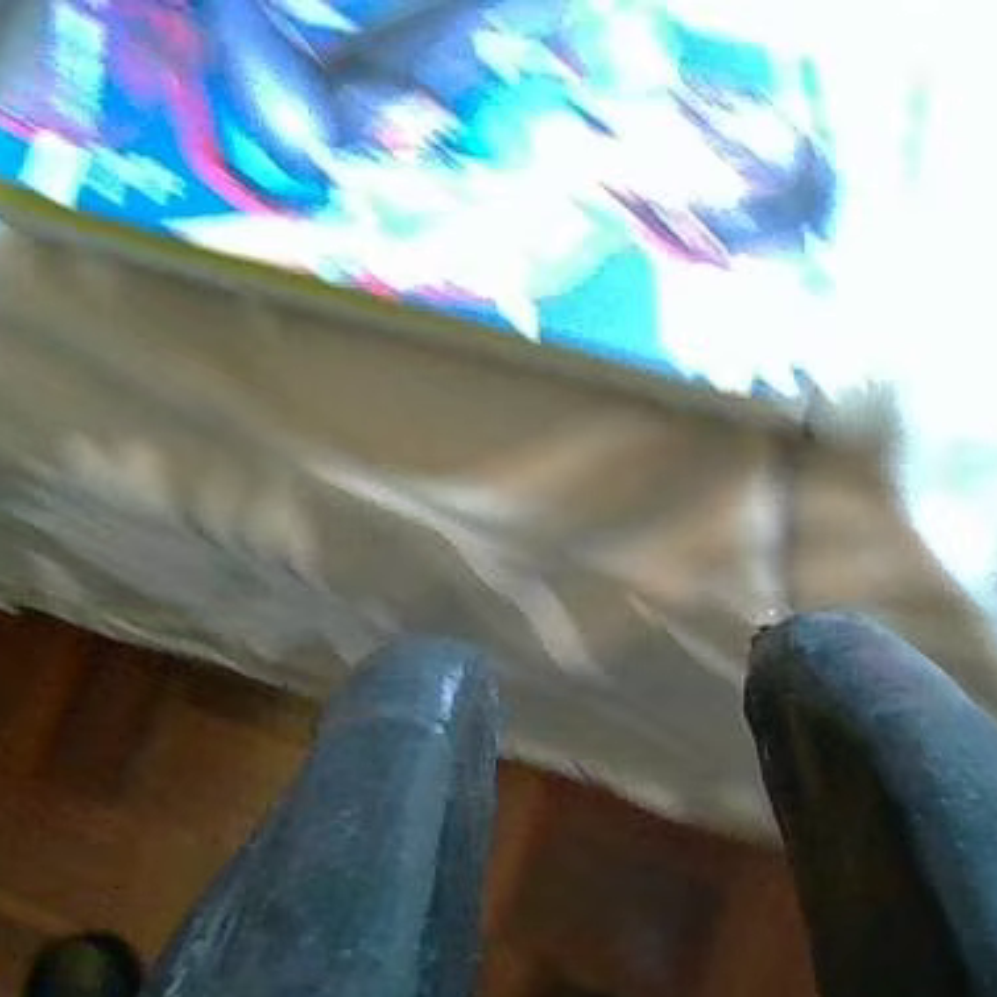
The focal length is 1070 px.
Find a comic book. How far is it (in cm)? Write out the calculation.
Pixel: (576, 183)
Edges: (16, 59), (831, 220)
Apparent size = sqrt((831 - 16)^2 + (220 - 59)^2) = 831 px
Real size: about 21.8 cm
Depth = focal length * real size / apparent size = 1070 * 21.8 / 831 = 28.1 cm
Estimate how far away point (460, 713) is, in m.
0.080
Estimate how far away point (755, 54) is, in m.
0.274
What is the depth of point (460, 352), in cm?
28.4
